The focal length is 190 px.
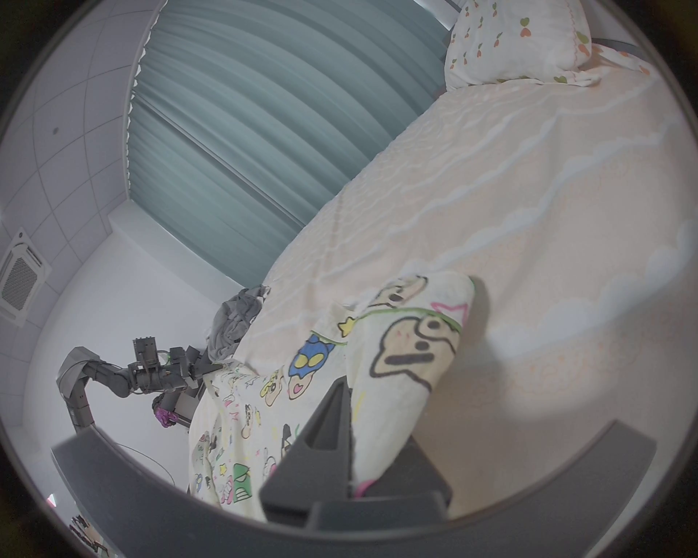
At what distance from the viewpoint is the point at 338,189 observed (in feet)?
4.154

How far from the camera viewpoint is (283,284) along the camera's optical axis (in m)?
0.589

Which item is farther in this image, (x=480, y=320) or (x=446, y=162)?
(x=446, y=162)

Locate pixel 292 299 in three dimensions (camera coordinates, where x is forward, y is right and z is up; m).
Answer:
(0.383, -0.118, -0.042)

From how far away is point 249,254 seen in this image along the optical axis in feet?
6.419

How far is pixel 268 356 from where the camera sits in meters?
0.288

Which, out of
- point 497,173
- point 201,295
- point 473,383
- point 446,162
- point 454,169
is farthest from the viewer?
point 201,295

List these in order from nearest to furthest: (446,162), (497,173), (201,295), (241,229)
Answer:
(497,173), (446,162), (241,229), (201,295)

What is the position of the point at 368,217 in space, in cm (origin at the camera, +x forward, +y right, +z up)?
(31.1, 3.3, 10.5)

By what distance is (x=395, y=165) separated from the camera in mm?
390

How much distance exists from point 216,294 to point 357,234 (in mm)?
2709

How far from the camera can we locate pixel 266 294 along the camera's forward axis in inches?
30.14

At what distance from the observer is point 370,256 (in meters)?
0.215

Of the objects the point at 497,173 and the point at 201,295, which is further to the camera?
the point at 201,295

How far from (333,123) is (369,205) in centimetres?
101.8

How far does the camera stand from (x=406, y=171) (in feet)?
0.992

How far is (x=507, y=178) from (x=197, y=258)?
10.096 feet

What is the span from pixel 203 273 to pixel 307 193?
78.30 inches

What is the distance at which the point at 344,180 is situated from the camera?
1214mm

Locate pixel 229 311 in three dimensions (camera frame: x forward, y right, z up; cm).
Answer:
(73.7, -52.2, -14.2)

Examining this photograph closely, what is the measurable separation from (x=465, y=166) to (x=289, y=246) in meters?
1.325

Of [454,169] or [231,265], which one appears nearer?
[454,169]

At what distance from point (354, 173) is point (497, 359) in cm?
133.3
